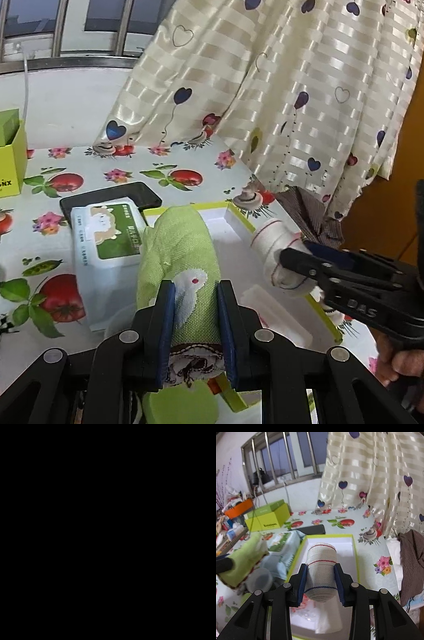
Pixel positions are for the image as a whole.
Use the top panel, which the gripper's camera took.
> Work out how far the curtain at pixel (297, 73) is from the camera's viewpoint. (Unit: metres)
About 0.53 metres from the camera.
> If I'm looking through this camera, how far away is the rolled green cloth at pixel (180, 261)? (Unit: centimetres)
Estimated at 14 centimetres.
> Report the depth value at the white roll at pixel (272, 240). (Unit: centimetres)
24 centimetres, roughly.
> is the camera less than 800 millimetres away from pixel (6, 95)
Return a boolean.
true
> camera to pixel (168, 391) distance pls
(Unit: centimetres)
It's 14 centimetres away.
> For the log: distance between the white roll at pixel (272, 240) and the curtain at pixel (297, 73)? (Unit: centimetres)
Close to 50 centimetres.
